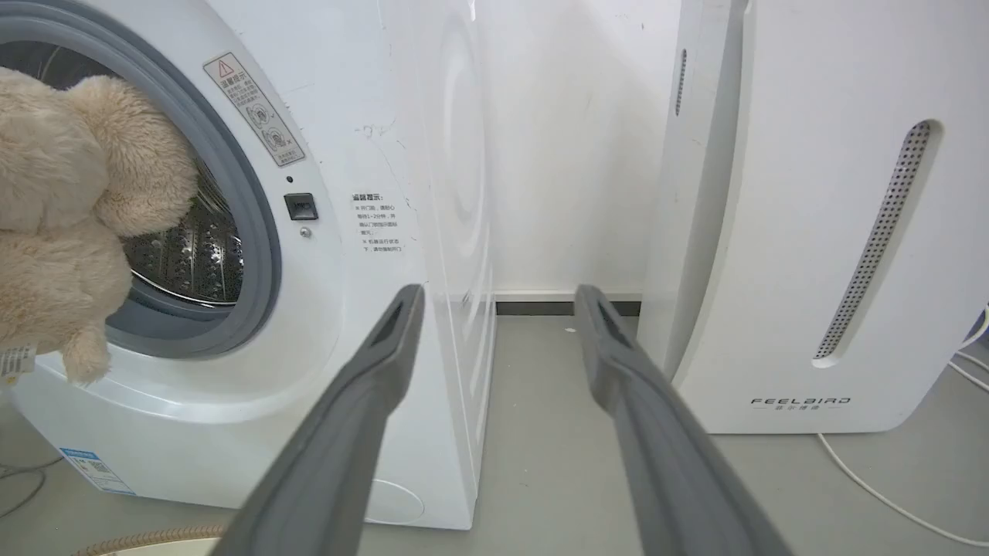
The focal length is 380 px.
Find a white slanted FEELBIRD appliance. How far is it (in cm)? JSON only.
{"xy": [815, 298], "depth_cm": 45.3}
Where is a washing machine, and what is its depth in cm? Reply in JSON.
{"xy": [317, 93], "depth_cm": 24.0}
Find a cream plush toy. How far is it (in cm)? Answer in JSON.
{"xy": [97, 167], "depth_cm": 25.3}
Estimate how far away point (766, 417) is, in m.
0.589
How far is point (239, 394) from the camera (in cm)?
43.0
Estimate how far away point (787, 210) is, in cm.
40.1
